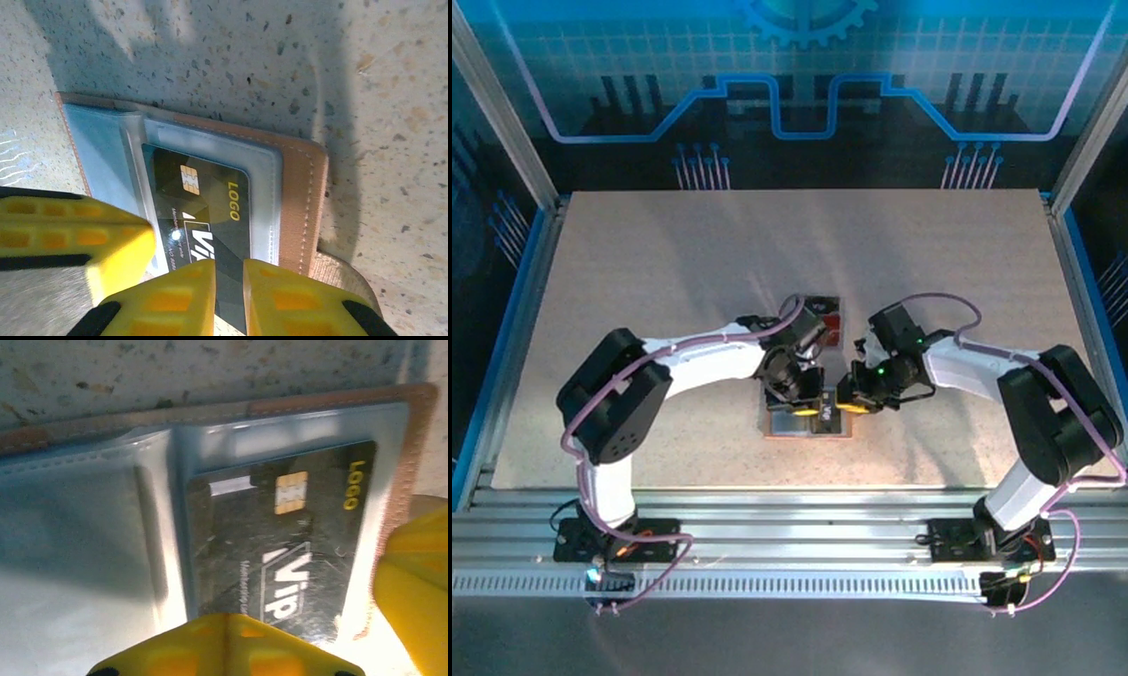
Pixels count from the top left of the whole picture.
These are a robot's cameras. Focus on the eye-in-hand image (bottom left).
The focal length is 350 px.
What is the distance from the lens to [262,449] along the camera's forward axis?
0.260ft

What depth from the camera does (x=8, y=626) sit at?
0.074 metres

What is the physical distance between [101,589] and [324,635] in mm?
89

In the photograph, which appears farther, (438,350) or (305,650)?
(438,350)

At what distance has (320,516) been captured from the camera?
98mm

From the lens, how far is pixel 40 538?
6.8 centimetres

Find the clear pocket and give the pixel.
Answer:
[203,453]

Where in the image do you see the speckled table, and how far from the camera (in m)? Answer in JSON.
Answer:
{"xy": [203, 346], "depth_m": 0.074}

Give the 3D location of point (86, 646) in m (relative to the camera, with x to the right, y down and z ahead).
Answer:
(-0.034, 0.035, 0.085)

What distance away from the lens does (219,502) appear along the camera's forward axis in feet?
0.268

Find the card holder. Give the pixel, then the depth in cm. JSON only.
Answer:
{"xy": [51, 560], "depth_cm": 7.1}

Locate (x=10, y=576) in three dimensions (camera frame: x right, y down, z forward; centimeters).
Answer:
(-4.3, 1.4, 6.9)

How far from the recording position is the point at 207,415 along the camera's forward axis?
79 millimetres

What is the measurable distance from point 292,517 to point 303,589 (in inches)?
1.18

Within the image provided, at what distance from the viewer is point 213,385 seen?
0.259 ft

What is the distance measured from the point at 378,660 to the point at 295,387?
16.0 centimetres

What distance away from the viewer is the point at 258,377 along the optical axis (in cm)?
8.2

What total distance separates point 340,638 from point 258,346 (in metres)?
0.117

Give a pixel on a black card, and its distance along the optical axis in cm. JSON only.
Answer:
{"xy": [292, 542], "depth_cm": 9.8}

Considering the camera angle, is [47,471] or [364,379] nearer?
[47,471]

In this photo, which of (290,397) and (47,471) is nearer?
(47,471)
